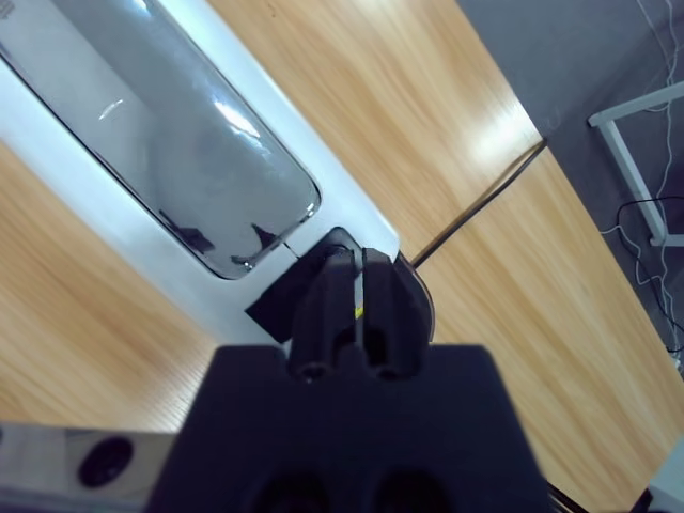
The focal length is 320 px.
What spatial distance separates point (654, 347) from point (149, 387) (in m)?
0.720

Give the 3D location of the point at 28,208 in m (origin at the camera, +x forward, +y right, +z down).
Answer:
(0.266, -0.278, -0.054)

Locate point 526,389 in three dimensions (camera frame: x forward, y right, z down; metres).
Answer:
(0.435, 0.241, 0.162)

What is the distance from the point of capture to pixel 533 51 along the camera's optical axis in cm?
130.5

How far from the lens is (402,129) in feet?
1.180

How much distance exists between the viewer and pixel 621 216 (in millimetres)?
1488

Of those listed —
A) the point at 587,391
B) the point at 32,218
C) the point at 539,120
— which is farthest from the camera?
the point at 539,120

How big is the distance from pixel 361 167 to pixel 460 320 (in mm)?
221

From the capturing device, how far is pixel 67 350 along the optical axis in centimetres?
28.0

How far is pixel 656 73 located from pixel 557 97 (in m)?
0.729

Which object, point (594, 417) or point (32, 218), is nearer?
point (32, 218)

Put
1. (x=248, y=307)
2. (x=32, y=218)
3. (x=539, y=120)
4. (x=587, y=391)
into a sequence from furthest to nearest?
(x=539, y=120)
(x=587, y=391)
(x=32, y=218)
(x=248, y=307)

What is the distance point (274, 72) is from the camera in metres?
0.317

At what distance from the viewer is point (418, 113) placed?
0.364m

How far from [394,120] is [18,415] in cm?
46.7

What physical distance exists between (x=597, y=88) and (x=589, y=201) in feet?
1.699

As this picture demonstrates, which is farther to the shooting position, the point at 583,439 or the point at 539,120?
the point at 539,120

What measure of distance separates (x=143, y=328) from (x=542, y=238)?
0.481m

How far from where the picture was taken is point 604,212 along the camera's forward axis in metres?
1.456

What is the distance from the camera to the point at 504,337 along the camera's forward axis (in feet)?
1.375

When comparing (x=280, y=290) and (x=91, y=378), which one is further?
(x=91, y=378)

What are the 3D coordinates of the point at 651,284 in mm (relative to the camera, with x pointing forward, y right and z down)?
(1575, 1521, 65)

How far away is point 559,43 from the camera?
1339mm
